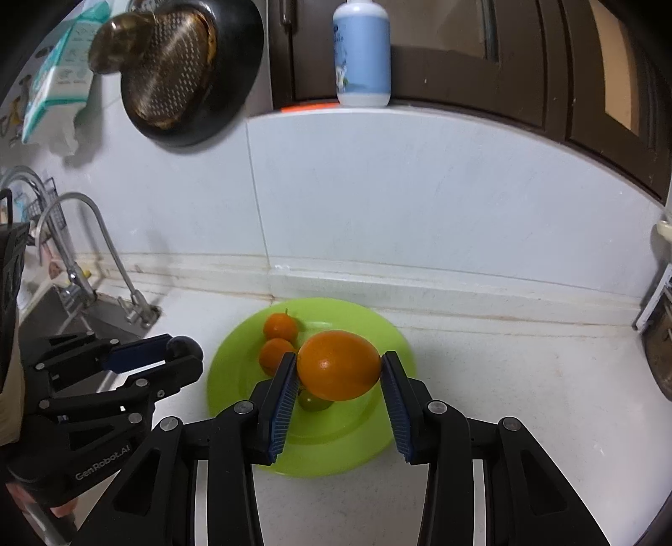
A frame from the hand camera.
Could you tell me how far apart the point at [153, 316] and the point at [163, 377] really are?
approx 30.8 cm

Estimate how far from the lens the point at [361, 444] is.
About 19.4 cm.

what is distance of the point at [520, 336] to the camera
It's roughly 29.1 cm from the lens.

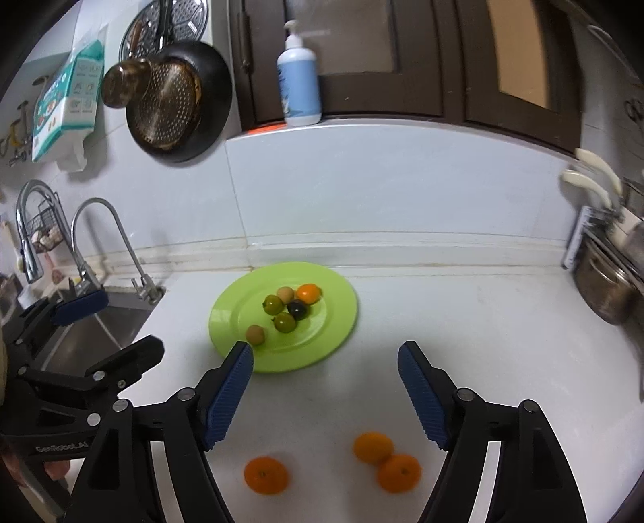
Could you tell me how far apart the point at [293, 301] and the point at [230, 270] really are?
approx 20.3 cm

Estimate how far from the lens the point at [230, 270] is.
About 47.6 cm.

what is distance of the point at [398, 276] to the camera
It's roughly 41.5 cm from the lens.

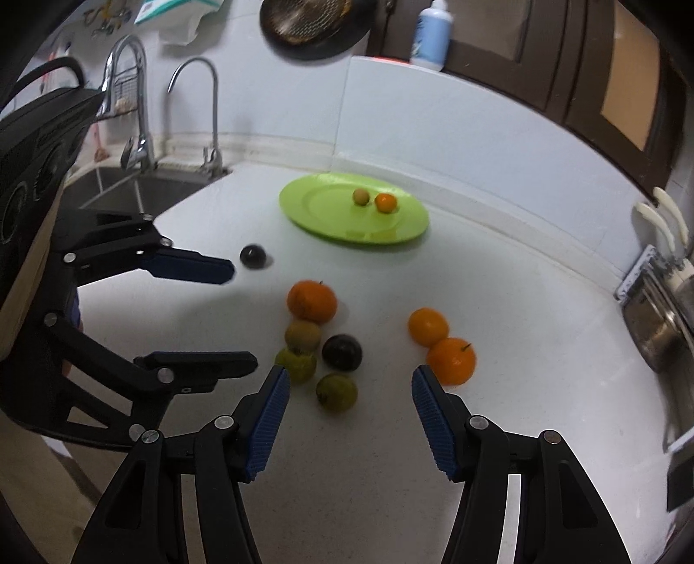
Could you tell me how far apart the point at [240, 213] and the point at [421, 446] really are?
approx 35.1 cm

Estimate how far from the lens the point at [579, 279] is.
About 40.4 cm.

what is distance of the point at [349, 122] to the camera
It's roughly 41.1 cm from the lens.

